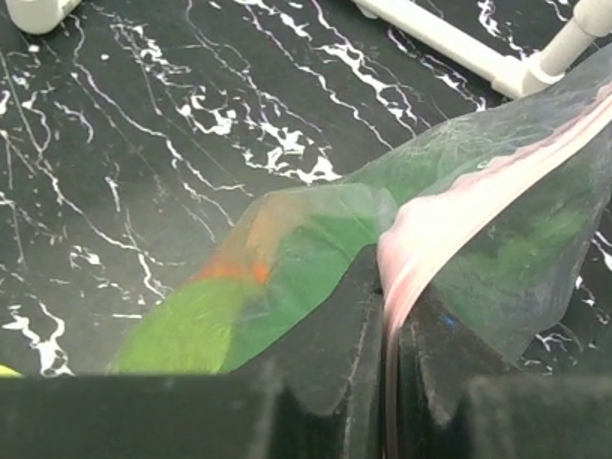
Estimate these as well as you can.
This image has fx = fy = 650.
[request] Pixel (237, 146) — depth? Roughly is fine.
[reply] Pixel (237, 146) sits about 50 cm away.
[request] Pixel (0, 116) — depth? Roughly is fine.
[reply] Pixel (0, 116) sits about 48 cm away.
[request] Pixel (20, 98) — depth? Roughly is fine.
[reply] Pixel (20, 98) sits about 48 cm away.
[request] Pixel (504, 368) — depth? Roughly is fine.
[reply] Pixel (504, 368) sits about 8 cm away.
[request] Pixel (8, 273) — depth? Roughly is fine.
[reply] Pixel (8, 273) sits about 44 cm away.
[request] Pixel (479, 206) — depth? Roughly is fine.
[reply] Pixel (479, 206) sits about 13 cm away.
